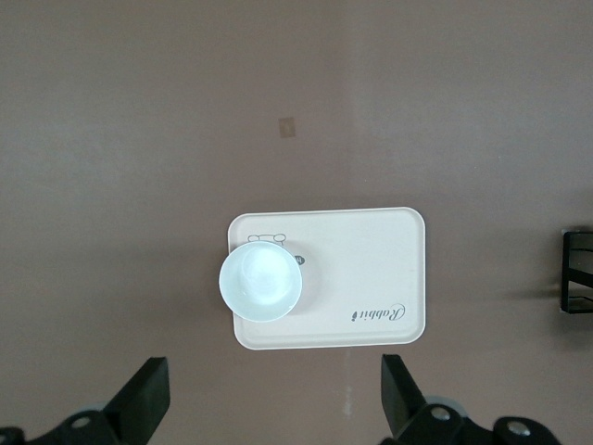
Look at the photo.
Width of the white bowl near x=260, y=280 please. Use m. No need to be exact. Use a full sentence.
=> The physical width of the white bowl near x=260, y=280 comes out to 0.12 m.
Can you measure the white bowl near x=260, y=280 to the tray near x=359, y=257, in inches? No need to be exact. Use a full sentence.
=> The estimated distance from the tray near x=359, y=257 to the white bowl near x=260, y=280 is 6 in.
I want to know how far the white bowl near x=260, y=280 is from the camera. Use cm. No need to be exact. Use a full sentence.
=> The distance from the camera to the white bowl near x=260, y=280 is 56 cm.
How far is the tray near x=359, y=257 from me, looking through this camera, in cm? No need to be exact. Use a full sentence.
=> In this image, the depth of the tray near x=359, y=257 is roughly 57 cm.
